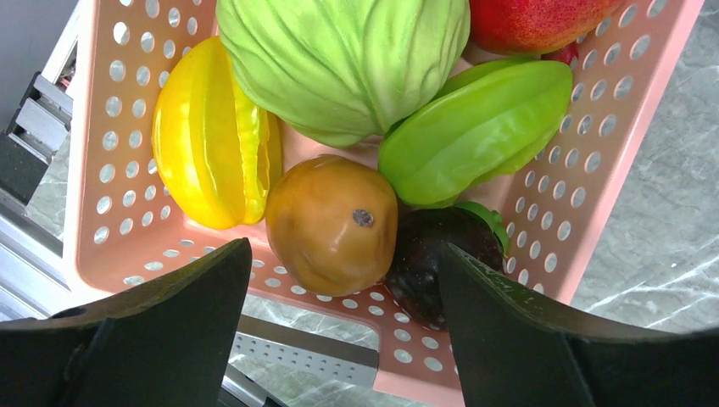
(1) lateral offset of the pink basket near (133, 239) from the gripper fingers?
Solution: left by 4.3 in
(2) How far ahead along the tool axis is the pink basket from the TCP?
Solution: 0.9 in
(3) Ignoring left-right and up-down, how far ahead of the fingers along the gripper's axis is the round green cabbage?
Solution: 1.3 in
